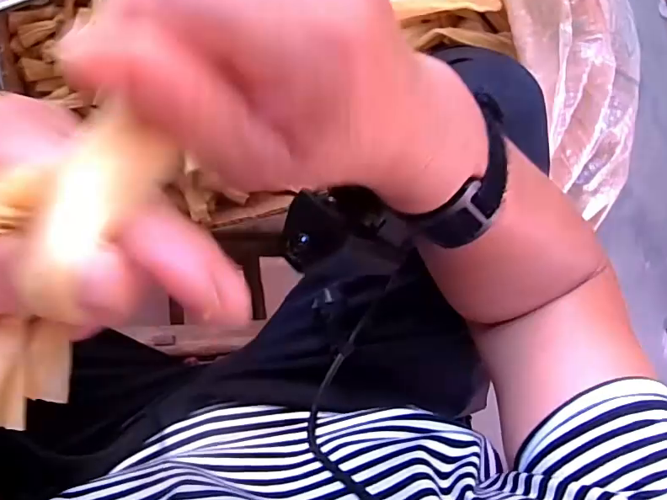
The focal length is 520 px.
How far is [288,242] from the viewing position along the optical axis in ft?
0.73

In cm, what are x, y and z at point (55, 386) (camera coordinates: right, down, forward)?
(-8.2, 4.5, 13.9)

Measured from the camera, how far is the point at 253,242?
248 millimetres

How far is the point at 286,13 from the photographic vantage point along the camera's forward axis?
10.3cm

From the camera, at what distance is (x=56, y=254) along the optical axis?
0.349ft

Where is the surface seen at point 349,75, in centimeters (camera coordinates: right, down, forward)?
(0.4, -4.0, 11.5)

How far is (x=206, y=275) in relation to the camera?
11.8 cm

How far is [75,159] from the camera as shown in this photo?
11.0 cm

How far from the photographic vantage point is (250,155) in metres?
0.13

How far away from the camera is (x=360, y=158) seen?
13.9 cm

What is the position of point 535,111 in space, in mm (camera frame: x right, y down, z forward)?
(143, -87, 329)

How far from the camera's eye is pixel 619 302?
277 mm
